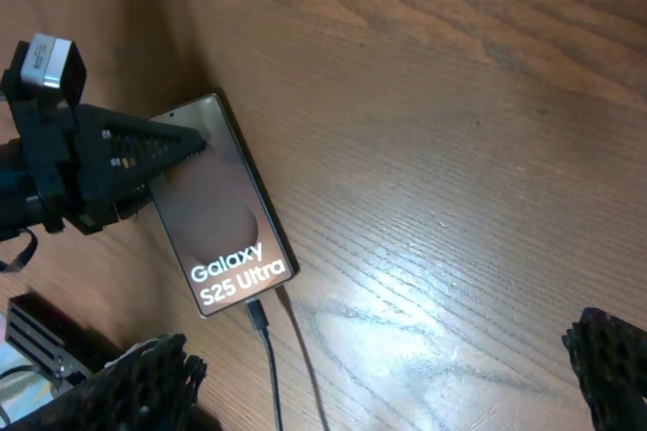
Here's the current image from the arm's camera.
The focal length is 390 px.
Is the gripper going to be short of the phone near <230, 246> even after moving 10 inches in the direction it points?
no
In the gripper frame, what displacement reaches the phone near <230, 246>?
107 millimeters left / 80 millimeters down / 197 millimeters forward
